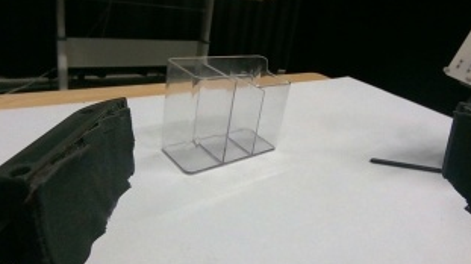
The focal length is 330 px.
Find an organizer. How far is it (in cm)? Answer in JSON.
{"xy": [220, 114], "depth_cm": 32.0}
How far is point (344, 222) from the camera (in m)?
0.299
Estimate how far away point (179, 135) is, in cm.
32.5
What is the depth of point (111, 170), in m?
0.079
